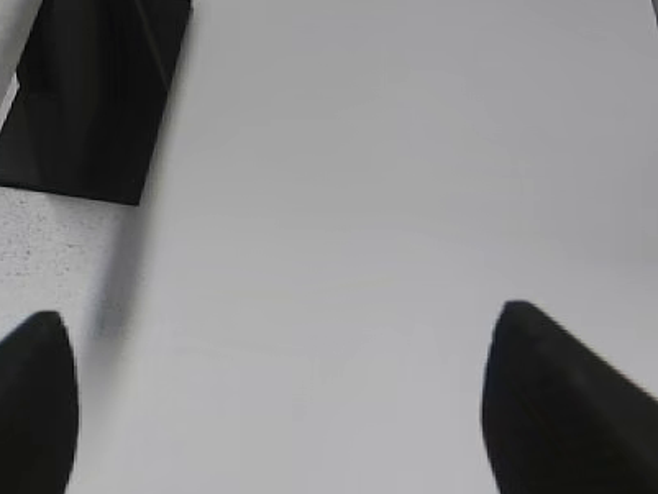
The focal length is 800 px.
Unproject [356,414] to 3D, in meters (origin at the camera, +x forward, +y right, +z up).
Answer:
(0.360, 0.012, -0.073)

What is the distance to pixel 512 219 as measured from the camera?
0.43m

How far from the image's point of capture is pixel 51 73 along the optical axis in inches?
12.92

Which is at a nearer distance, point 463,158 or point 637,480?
point 637,480

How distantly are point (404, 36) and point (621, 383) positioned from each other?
42.4 cm

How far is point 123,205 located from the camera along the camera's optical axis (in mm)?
399

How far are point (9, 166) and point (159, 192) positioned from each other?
0.247 ft

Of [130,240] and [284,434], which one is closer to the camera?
[284,434]

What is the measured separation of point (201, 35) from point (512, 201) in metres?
0.20

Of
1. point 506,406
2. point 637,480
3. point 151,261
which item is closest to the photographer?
point 637,480

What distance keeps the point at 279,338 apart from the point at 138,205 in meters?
0.10

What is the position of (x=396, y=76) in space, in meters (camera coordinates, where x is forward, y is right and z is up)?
(0.476, 0.040, 0.101)

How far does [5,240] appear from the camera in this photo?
0.38 metres

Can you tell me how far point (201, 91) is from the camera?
0.45 metres

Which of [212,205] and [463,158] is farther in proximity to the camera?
[463,158]

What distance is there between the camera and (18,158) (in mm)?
399

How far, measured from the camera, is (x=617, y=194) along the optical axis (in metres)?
0.45

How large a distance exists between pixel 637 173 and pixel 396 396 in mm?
202

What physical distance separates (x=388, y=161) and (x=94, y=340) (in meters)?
0.18

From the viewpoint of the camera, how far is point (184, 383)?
0.35 meters

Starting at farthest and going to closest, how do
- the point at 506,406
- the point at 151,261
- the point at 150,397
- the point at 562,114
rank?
the point at 562,114
the point at 151,261
the point at 150,397
the point at 506,406

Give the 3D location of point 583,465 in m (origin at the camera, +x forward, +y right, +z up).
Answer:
(0.091, 0.028, -0.024)

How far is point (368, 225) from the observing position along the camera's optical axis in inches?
16.32
